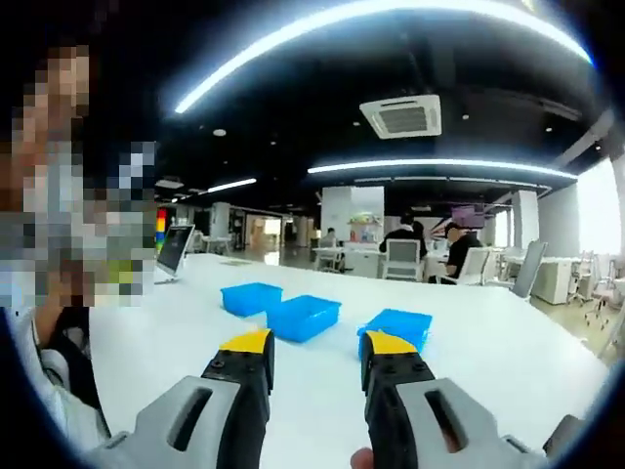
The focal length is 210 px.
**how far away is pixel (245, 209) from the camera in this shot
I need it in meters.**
4.68m

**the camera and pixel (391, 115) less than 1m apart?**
no

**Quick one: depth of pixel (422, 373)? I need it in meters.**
0.06m

